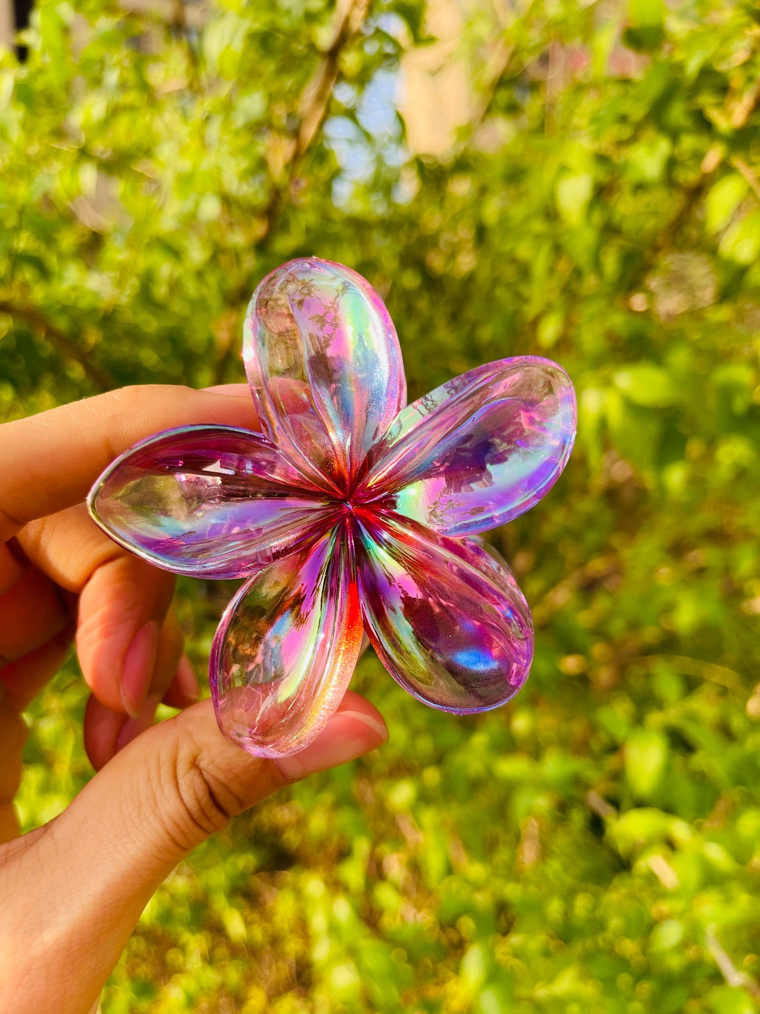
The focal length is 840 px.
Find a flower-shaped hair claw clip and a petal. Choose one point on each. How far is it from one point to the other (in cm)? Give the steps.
Flower-shaped hair claw clip: at (348, 513), depth ≈ 14.4 cm
Petal: at (208, 501), depth ≈ 13.4 cm
Offset in the image plane ≈ 2.2 cm
Depth offset = 14.4 - 13.4 = 1.0 cm
Straight-line distance = √(offset in the image plane² + depth offset²) = √(2.2² + 1.0²) = 2.4 cm
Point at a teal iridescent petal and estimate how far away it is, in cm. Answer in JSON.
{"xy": [478, 447], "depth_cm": 13.6}
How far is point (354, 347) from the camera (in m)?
0.142
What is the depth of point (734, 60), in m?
0.192
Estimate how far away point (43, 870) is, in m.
0.154
